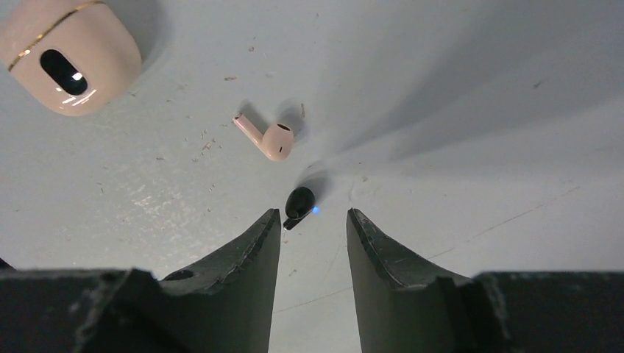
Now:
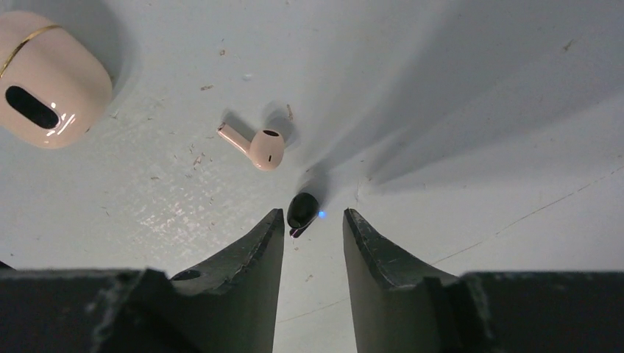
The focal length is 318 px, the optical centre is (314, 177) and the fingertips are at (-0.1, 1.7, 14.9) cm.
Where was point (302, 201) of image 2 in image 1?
[301, 194]
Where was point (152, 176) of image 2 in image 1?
[158, 156]
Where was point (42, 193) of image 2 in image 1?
[36, 161]
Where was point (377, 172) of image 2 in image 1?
[373, 173]
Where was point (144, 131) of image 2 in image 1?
[160, 112]
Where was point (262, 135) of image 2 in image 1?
[276, 128]
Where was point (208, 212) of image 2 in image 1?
[206, 198]
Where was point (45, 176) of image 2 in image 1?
[44, 145]
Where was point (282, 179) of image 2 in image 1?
[285, 172]
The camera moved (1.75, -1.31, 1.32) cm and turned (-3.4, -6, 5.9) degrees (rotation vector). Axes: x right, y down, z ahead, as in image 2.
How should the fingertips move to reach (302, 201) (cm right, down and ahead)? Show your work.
In image 1: (301, 194)
Lens distortion: small
Without the rotation = (301, 194) rotated by (3.4, 6, -5.9) degrees = (335, 175)
Parallax in x = 335 - 302 = 33 px
Pixels from centre = 335 - 314 = 21 px
Depth = (focal length · move right - pixels from centre · move ahead) / parallax = (318 · 1.75 - 21 · 1.32) / 33 = (556.5 - 27.72) / 33 = 528.78 / 33 = 16.0 cm
Right of the camera = (x - centre x) · depth / focal length = (302 - 314) · 16.0 / 318 = -0.6 cm
Down from the camera = (y - centre y) · depth / focal length = (201 - 177) · 16.0 / 318 = 1.2 cm
From the fingertips = (right, down, depth) - fingertips = (-0.6, 1.2, 16.0) - (-0.1, 1.7, 14.9) = (-0.5, -0.5, 1.1) cm
Between the fingers? maybe
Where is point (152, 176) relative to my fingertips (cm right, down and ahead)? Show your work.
In image 1: (158, 156)
Lens distortion: small
Without the rotation = (158, 156) rotated by (3.4, 6, -5.9) degrees = (195, 152)
Parallax in x = 195 - 152 = 43 px
Pixels from centre = 195 - 314 = -119 px
Depth = (focal length · move right - pixels from centre · move ahead) / parallax = (318 · 1.75 - (-119) · 1.32) / 43 = (556.5 - (-157.08)) / 43 = 713.58 / 43 = 16.6 cm
Right of the camera = (x - centre x) · depth / focal length = (152 - 314) · 16.6 / 318 = -8.5 cm
Down from the camera = (y - centre y) · depth / focal length = (176 - 177) · 16.6 / 318 = -0.1 cm
From the fingertips = (right, down, depth) - fingertips = (-8.5, -0.1, 16.6) - (-0.1, 1.7, 14.9) = (-8.4, -1.8, 1.7) cm
Between the fingers? no
